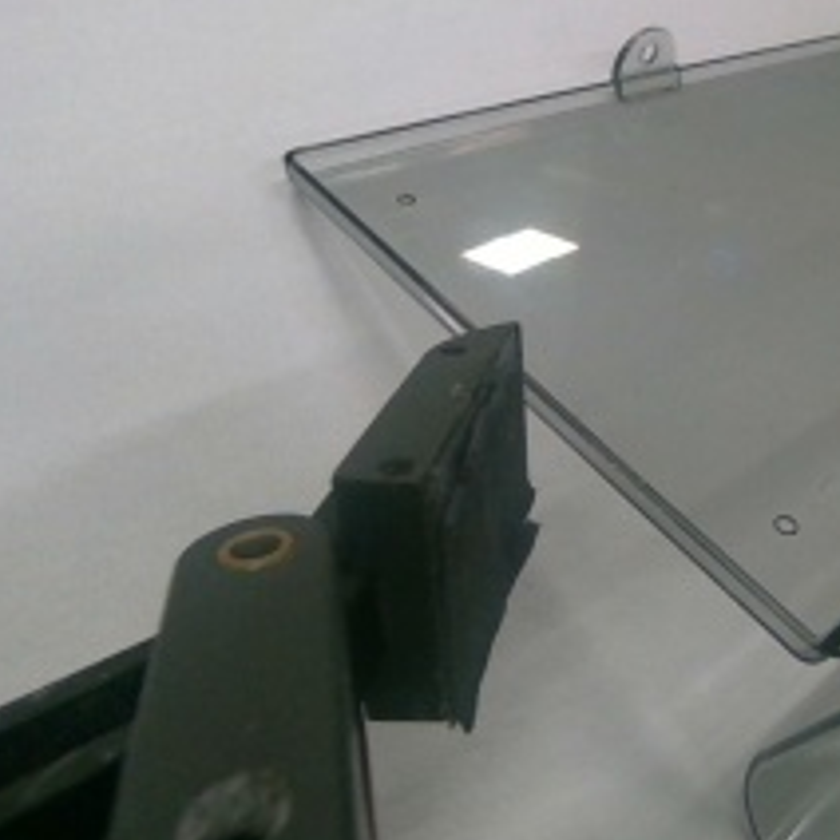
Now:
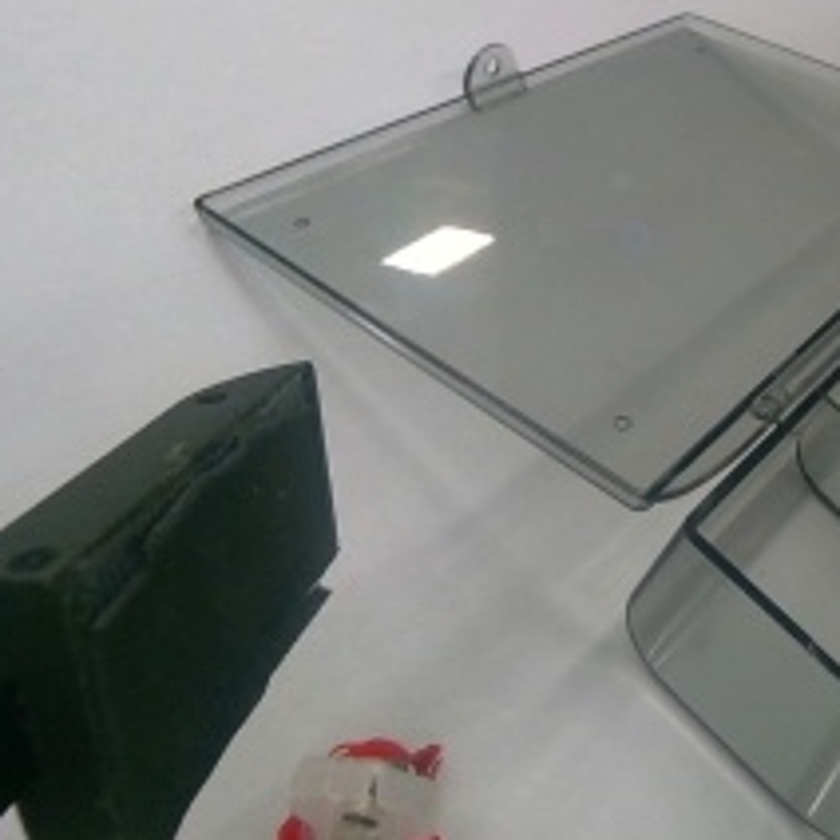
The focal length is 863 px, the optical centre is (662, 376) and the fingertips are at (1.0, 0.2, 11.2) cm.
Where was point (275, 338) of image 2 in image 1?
[351, 333]
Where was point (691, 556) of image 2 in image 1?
out of view
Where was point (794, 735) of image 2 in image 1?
out of view
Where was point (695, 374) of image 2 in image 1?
out of view
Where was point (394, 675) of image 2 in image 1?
[432, 811]
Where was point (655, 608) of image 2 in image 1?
[783, 774]
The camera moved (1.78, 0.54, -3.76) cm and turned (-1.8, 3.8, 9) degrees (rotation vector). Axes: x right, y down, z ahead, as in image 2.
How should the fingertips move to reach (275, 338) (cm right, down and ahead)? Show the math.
Same point in image 1: (351, 333)
Lens distortion: small
Corrected for the turn = (351, 333) rotated by (1.8, -3.8, -9) degrees = (279, 360)
Disparity in y = 360 - 338 = 22 px
Pixels from centre = 360 - 376 = -16 px
Depth = (focal length * move down - pixels from centre * move ahead) / disparity = (863 * 0.54 - (-16) * (-3.76)) / 22 = (466.02 - 60.16) / 22 = 405.86 / 22 = 18.4 cm
Right of the camera = (x - centre x) * depth / focal length = (275 - 662) * 18.4 / 863 = -8.3 cm
Down from the camera = (y - centre y) * depth / focal length = (338 - 376) * 18.4 / 863 = -0.8 cm
From the fingertips = (right, down, depth) - fingertips = (-8.3, -0.8, 18.4) - (1.0, 0.2, 11.2) = (-9.3, -1.0, 7.2) cm
Between the fingers? no
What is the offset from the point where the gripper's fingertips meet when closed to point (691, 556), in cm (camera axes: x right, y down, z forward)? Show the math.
Same point in image 1: out of view, so can't triangulate
Depth ≈ 13.3 cm
Right of the camera = (x - centre x) * depth / focal length = (691 - 662) * 13.3 / 863 = 0.4 cm
Down from the camera = (y - centre y) * depth / focal length = (556 - 376) * 13.3 / 863 = 2.8 cm
From the fingertips = (right, down, depth) - fingertips = (0.4, 2.8, 13.3) - (1.0, 0.2, 11.2) = (-0.6, 2.6, 2.1) cm
Between the fingers? no
